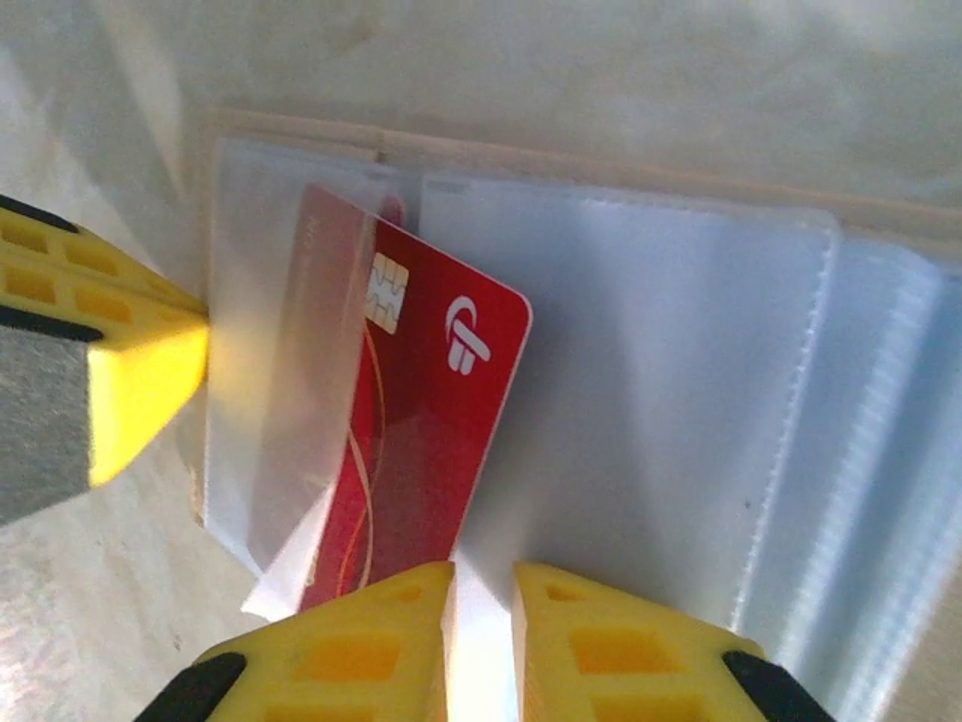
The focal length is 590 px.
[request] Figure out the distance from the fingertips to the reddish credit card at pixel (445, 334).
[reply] 4.1 centimetres.
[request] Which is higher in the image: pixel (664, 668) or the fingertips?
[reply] The fingertips.
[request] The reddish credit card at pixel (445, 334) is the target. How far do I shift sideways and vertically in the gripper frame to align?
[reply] 0.6 centimetres to the left, 4.0 centimetres up.
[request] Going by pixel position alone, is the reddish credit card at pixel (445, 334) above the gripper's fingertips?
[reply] Yes.
